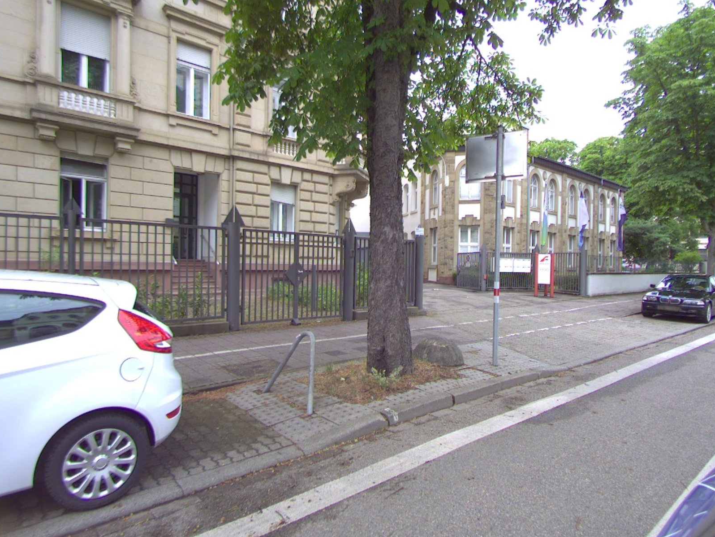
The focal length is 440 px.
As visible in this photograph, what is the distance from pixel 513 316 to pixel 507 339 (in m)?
3.48

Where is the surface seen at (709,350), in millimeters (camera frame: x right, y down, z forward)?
(6664, 1489, 8471)

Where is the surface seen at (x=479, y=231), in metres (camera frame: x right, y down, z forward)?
(7.01, -2.05, 25.61)

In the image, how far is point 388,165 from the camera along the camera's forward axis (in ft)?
17.1

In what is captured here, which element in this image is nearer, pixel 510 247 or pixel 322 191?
pixel 322 191

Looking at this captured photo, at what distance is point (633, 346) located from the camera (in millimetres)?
8860

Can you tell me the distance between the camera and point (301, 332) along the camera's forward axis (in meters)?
8.78

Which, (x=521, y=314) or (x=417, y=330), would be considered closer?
(x=417, y=330)

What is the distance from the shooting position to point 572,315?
516 inches

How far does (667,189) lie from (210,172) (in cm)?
1844

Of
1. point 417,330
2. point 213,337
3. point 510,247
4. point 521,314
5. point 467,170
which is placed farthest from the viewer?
point 510,247

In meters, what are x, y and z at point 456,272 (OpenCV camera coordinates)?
(5.56, 0.21, 24.97)

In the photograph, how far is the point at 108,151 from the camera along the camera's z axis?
12406 mm

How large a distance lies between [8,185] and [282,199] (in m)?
7.93

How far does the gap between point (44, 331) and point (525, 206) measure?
90.9 ft

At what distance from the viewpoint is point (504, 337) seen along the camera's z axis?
9.15 metres

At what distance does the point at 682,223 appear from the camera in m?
47.7

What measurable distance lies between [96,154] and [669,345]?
1461cm

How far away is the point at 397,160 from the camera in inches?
219

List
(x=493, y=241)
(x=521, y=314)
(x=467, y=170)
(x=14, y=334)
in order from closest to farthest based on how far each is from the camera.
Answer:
1. (x=14, y=334)
2. (x=467, y=170)
3. (x=521, y=314)
4. (x=493, y=241)

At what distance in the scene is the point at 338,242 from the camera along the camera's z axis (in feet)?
34.1

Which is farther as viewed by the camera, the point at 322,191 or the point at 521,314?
the point at 322,191

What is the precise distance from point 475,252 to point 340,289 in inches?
514
